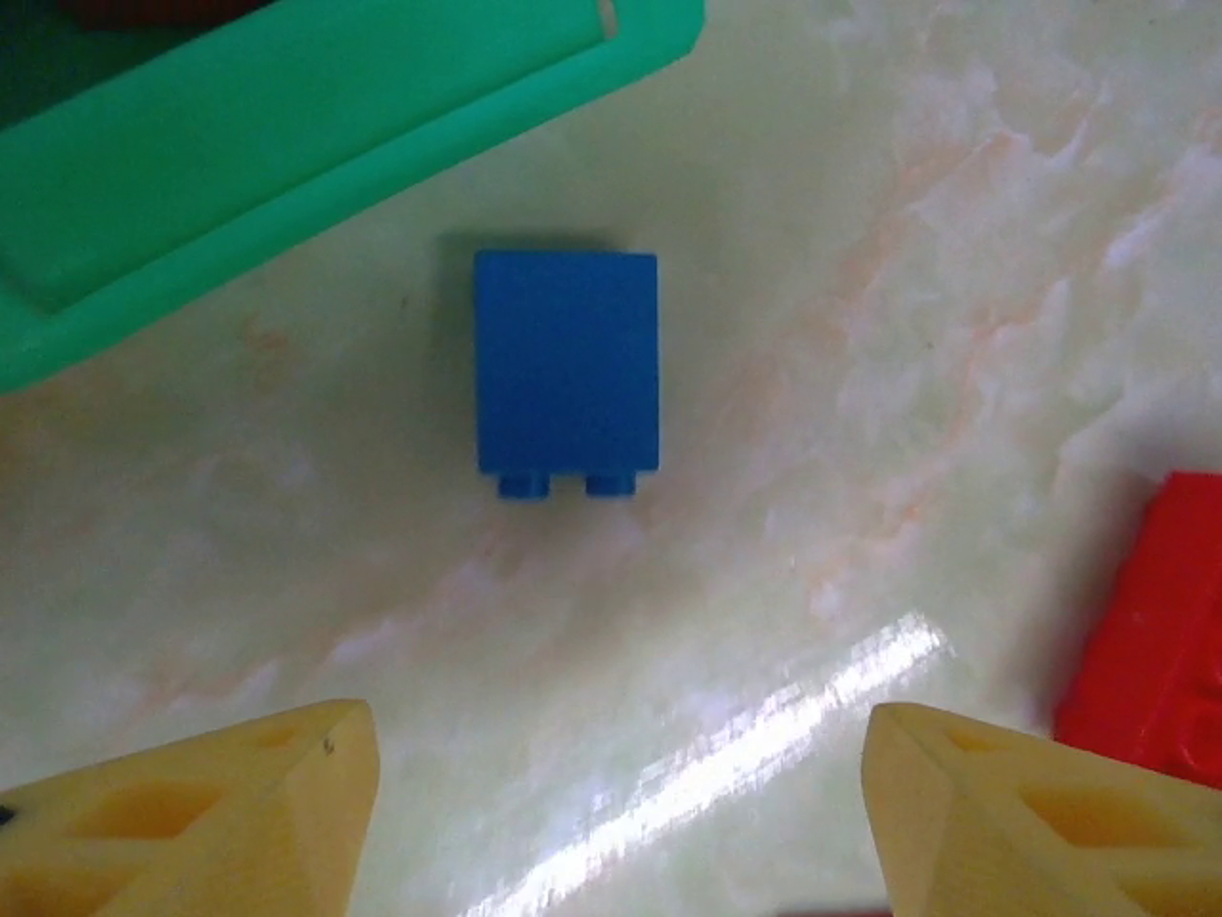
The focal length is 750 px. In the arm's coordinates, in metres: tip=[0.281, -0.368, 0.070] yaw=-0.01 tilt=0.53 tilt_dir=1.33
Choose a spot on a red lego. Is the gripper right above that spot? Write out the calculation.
Red lego: at (1156, 612)
Going straight down, the gripper lands at: (584, 612)
Offset right in the image ≈ 0.110 m
Offset up in the image ≈ 0.002 m
Image right, in the arm's axes = (cos(yaw), sin(yaw)) = (cos(-0.01), sin(-0.01)) = (1.000, -0.010)
Image up, in the arm's axes = (-sin(yaw), cos(yaw)) = (0.010, 1.000)
Move = offset right × image right + offset up × image up = 0.110 × (1.000, -0.010) + 0.002 × (0.010, 1.000) = (0.110, 0.001) m
New position = tip + move = (0.281, -0.368) + (0.110, 0.001) = (0.391, -0.367) m
Length of the move = √(0.110² + 0.001²) = 0.110 m
Lined up (within 0.02 m)? 0.110 ≥ 0.02, so no
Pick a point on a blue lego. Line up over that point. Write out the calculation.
Blue lego: at (566, 369)
Going straight down, the gripper lands at: (584, 612)
Offset right in the image ≈ -0.005 m
Offset up in the image ≈ 0.045 m
Image right, in the arm's axes = (cos(yaw), sin(yaw)) = (cos(-0.01), sin(-0.01)) = (1.000, -0.010)
Image up, in the arm's axes = (-sin(yaw), cos(yaw)) = (0.010, 1.000)
Move = offset right × image right + offset up × image up = -0.005 × (1.000, -0.010) + 0.045 × (0.010, 1.000) = (-0.005, 0.045) m
New position = tip + move = (0.281, -0.368) + (-0.005, 0.045) = (0.276, -0.323) m
Length of the move = √((-0.005)² + 0.045²) = 0.045 m
Lined up to begin with (within 0.02 m)? 0.045 ≥ 0.02, so no
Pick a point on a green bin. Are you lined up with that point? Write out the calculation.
Green bin: at (287, 153)
Going straight down, the gripper lands at: (584, 612)
Offset right in the image ≈ -0.046 m
Offset up in the image ≈ 0.072 m
Image right, in the arm's axes = (cos(yaw), sin(yaw)) = (cos(-0.01), sin(-0.01)) = (1.000, -0.010)
Image up, in the arm's axes = (-sin(yaw), cos(yaw)) = (0.010, 1.000)
Move = offset right × image right + offset up × image up = -0.046 × (1.000, -0.010) + 0.072 × (0.010, 1.000) = (-0.045, 0.072) m
New position = tip + move = (0.281, -0.368) + (-0.045, 0.072) = (0.236, -0.296) m
Length of the move = √((-0.045)² + 0.072²) = 0.085 m
Lined up (within 0.02 m)? 0.085 ≥ 0.02, so no
